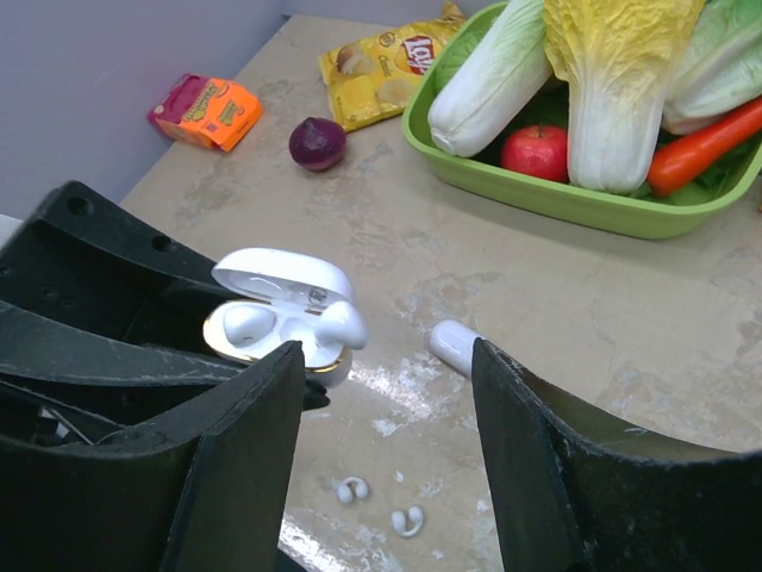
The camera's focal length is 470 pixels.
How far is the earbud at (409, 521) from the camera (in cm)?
41.1
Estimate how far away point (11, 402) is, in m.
0.164
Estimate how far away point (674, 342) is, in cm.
42.5
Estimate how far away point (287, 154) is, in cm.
67.0
